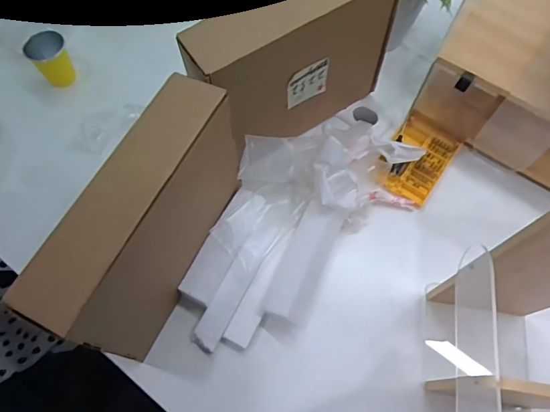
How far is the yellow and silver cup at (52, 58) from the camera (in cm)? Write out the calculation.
Endpoints: (32, 35), (74, 82)
Real size ~ 12.1 cm
Size in pixels = sqrt((74 - 32)**2 + (82 - 35)**2) = 63 px
Focal length ~ 430 px
Depth = focal length * real size / size in pixels = 430 * 12.1 / 63 = 82.6 cm
